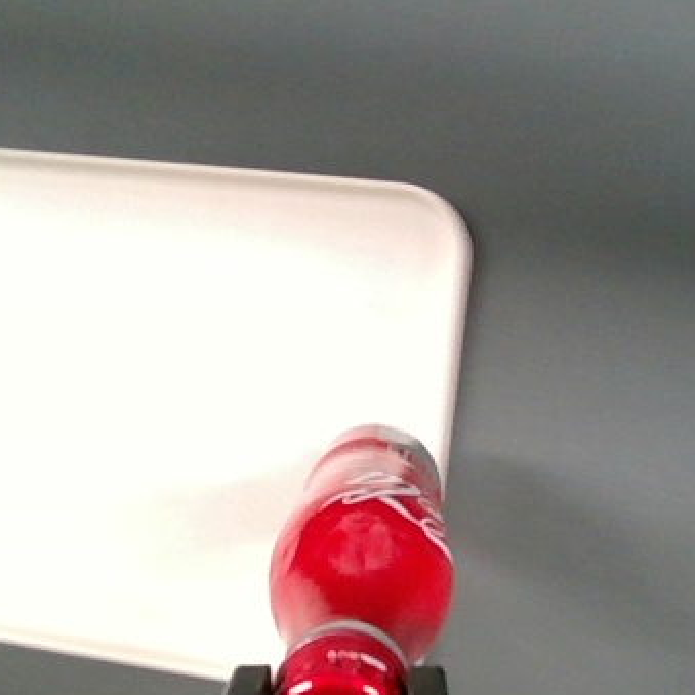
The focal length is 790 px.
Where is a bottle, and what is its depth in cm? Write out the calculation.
Location: (361, 556)
Edges: (273, 609), (447, 609)
Size in the image = 447 − 273 = 174 px
Real size ≈ 4.5 cm
Depth = focal length × real size ÷ size in the image = 790 × 4.5 ÷ 174 = 20.4 cm
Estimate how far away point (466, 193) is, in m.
0.394
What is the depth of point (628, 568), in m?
0.401
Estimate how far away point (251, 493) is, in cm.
41.8
